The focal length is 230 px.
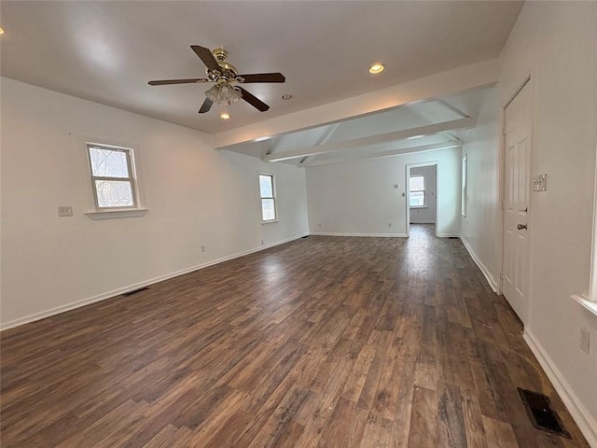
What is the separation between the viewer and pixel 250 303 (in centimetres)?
285

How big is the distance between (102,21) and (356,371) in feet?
10.7

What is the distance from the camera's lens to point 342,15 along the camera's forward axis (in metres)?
1.90

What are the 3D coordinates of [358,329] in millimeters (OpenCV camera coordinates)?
(553, 973, 2137)

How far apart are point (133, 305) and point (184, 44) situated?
119 inches

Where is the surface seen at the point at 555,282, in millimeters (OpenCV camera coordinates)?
(1613, 366, 1460)

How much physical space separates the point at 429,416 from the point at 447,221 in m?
6.43

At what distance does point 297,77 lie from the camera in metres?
2.78

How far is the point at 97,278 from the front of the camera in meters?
3.21

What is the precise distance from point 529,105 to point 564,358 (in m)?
1.81

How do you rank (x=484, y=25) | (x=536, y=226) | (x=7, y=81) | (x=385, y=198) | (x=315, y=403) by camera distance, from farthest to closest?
(x=385, y=198), (x=7, y=81), (x=484, y=25), (x=536, y=226), (x=315, y=403)

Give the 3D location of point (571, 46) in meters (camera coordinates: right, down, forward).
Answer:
(1.48, -0.96, 1.26)

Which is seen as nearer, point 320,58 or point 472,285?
point 320,58

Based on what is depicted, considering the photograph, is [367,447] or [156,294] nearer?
[367,447]

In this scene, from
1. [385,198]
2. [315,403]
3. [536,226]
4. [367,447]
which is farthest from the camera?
[385,198]

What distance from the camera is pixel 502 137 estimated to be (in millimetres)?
2506

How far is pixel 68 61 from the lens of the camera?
2.27m

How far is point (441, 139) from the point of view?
5930 mm

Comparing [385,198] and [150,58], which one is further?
[385,198]

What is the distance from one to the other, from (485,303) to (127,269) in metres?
4.72

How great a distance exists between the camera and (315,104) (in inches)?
141

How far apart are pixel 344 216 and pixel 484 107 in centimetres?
472

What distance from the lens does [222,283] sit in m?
3.65
